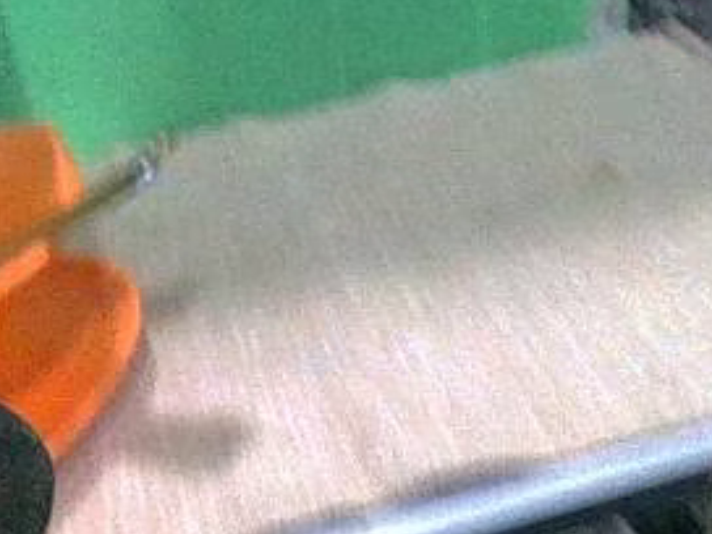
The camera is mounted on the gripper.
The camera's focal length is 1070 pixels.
What is the true 3D distance from point 480,236 to point 134,375?
(a) 15.5 centimeters
(b) 8.8 centimeters
-> a
closest to cam between point 467,341 and point 480,236?
(a) point 467,341
(b) point 480,236
-> a
Of the two, point 467,284 and point 166,524, which one is farther back?
(a) point 467,284
(b) point 166,524
-> a
Estimate the distance from the camera to point 98,270.
(a) 40.4 centimeters
(b) 21.4 centimeters
-> a
Check the photo: how much farther is point 134,375 than point 213,482?
(a) 2.4 centimeters
(b) 6.2 centimeters
(c) 10.0 centimeters
(d) 3.8 centimeters
-> b
